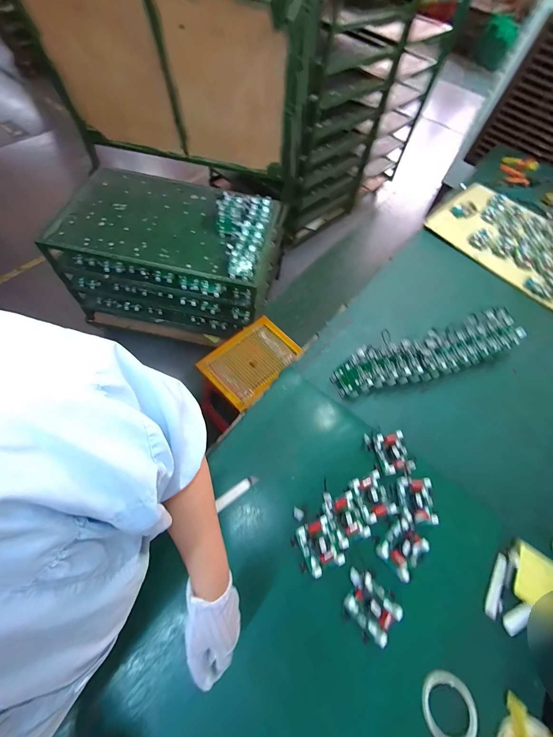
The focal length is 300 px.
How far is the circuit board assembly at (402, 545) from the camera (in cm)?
62.8
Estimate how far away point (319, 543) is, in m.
0.60
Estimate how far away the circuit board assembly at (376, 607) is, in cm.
57.1
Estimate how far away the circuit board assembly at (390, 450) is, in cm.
71.4
